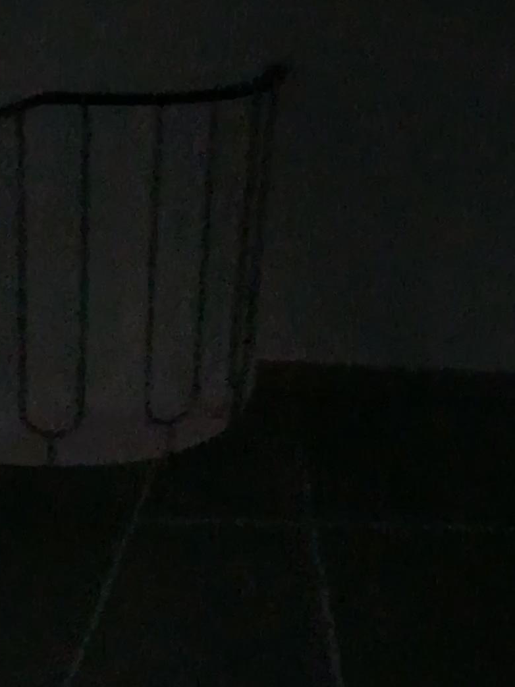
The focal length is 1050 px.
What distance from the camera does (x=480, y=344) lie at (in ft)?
9.92

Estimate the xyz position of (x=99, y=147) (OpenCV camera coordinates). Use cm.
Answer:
(-40, -50, 271)

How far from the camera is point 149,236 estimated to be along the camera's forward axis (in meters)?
2.81

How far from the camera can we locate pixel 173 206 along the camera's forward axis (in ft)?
9.11

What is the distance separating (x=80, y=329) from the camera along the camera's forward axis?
2770 mm

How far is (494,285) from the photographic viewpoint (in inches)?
116

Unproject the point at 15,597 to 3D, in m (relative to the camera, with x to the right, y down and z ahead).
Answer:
(-0.49, 0.51, 2.15)

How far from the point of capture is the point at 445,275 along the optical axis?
292cm

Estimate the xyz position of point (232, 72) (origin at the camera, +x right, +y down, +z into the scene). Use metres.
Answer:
(-0.06, -0.68, 2.65)

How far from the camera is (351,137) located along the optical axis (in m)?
2.74

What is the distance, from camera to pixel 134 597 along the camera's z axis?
2168 mm

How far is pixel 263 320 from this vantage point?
2973mm
